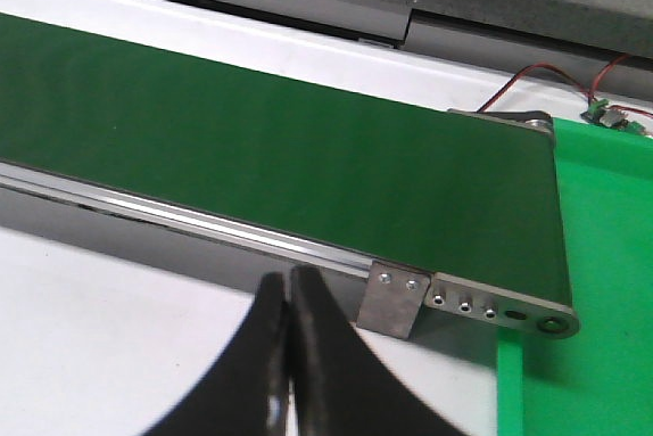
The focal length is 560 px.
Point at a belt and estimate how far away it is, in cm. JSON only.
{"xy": [211, 140], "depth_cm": 37.1}
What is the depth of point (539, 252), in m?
0.327
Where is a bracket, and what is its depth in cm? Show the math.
Location: (394, 302)
Edges: (364, 293), (419, 307)
Span in the image = sqrt((419 - 364)^2 + (307 - 293)^2) = 57 px
Real span ≈ 3.3 cm
Distance = focal length * real span / span in the image = 560 * 3.3 / 57 = 32.4 cm
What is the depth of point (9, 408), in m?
0.309
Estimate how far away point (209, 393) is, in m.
0.072
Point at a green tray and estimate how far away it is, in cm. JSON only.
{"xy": [596, 278], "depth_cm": 39.8}
